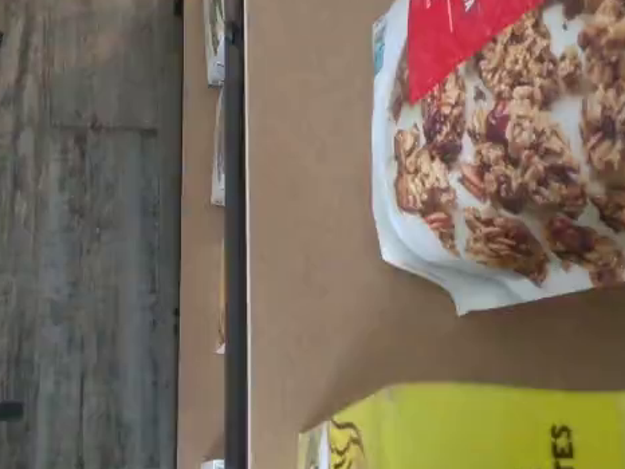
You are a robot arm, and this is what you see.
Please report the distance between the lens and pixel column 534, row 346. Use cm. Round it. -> 29 centimetres
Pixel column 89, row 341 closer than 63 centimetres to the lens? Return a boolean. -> false
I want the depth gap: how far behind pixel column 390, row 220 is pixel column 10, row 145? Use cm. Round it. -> 74 centimetres
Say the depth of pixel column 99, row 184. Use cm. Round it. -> 102 centimetres
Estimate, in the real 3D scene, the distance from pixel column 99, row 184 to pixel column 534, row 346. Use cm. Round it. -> 82 centimetres
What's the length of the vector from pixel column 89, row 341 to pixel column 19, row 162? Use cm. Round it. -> 24 centimetres
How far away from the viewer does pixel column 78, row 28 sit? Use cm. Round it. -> 108 centimetres
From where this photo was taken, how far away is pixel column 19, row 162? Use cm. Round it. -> 101 centimetres
